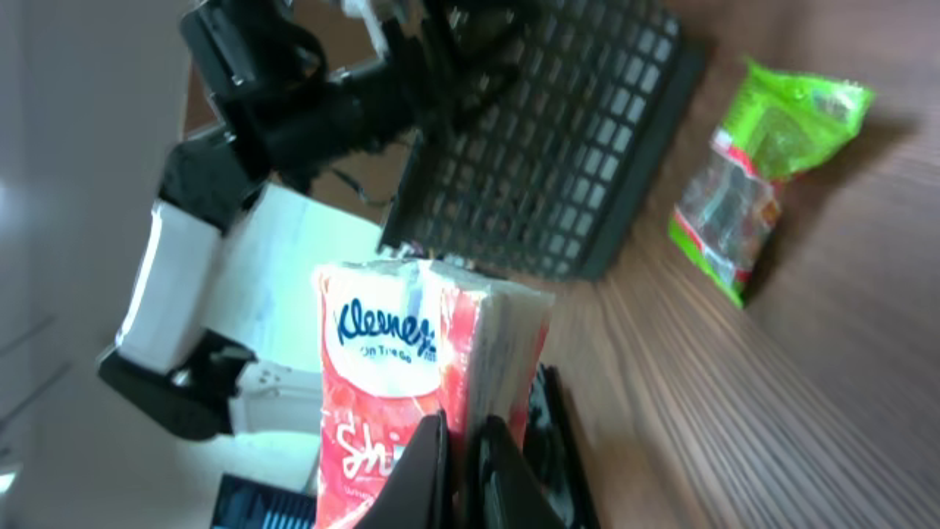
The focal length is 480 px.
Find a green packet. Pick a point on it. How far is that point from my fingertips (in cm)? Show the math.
Where the fingertips would meet: at (464, 438), depth ≈ 9.5 cm
Green packet: at (795, 116), depth ≈ 32.5 cm
Ahead = object depth - fingertip depth = 32.5 - 9.5 = 23.0 cm
Right of the fingertips ≈ 22.8 cm
Down from the fingertips ≈ -13.6 cm
Distance = √(ahead² + right² + down²) = √(23.0² + 22.8² + (-13.6)²) = 35.1 cm
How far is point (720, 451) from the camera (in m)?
0.332
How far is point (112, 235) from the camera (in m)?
2.671
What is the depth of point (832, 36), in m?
0.367
